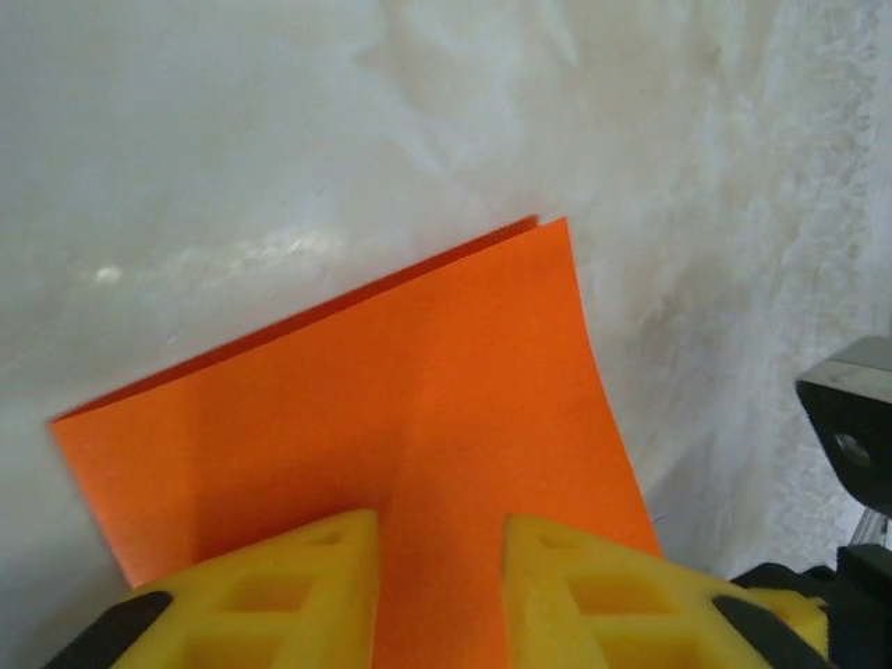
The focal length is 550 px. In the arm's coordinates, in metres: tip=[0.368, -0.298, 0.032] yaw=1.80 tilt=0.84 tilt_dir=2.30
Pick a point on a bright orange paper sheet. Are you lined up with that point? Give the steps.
Bright orange paper sheet: at (441, 404)
Where the gripper would land if it went straight down: (395, 518)
Gap right in the picture ≈ 0.011 m
Gap up in the picture ≈ 0.020 m
Picture right, in the arm's axes = (cos(yaw), sin(yaw)) = (cos(1.80), sin(1.80)) = (-0.227, 0.974)
Picture up, in the arm's axes = (-sin(yaw), cos(yaw)) = (-0.974, -0.227)
Move = gap right · picture right + gap up · picture up = 0.011 · (-0.227, 0.974) + 0.020 · (-0.974, -0.227) = (-0.022, 0.006) m
New position = tip + move = (0.368, -0.298) + (-0.022, 0.006) = (0.346, -0.292) m
Distance to move = √((-0.022)² + 0.006²) = 0.023 m
Lined up (within 0.02 m)? 0.023 ≥ 0.02, so no
